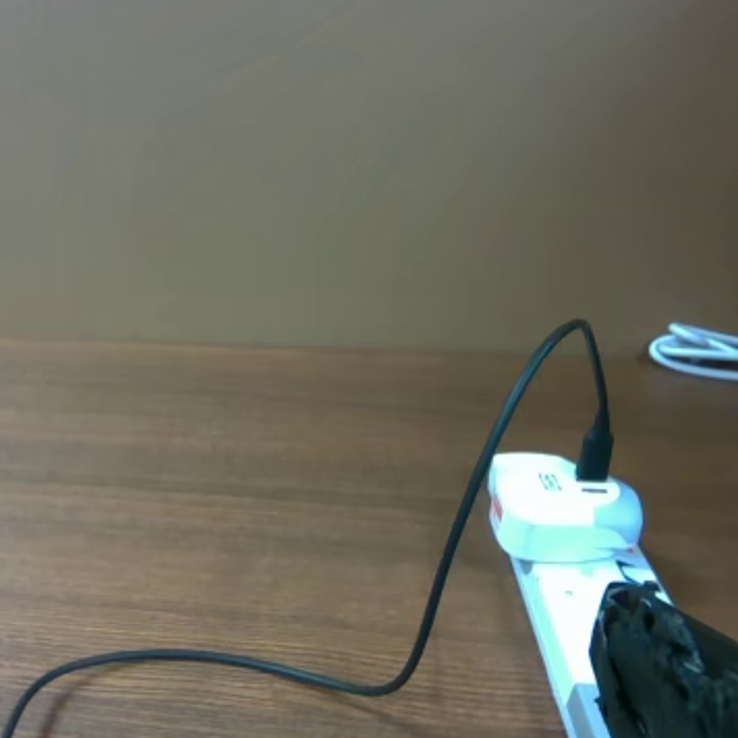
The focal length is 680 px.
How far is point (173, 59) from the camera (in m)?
0.544
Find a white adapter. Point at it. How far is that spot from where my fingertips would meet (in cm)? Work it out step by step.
Where the fingertips would meet: pixel (270, 612), depth ≈ 9.5 cm
White adapter: pixel (564, 521), depth ≈ 33.0 cm
Forward = object depth − fingertip depth = 33.0 − 9.5 = 23.5 cm
Right of the fingertips ≈ 14.5 cm
Down from the fingertips ≈ 4.2 cm
Distance = √(forward² + right² + down²) = √(23.5² + 14.5² + 4.2²) = 27.9 cm
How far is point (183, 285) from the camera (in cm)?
62.9
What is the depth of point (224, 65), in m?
0.543
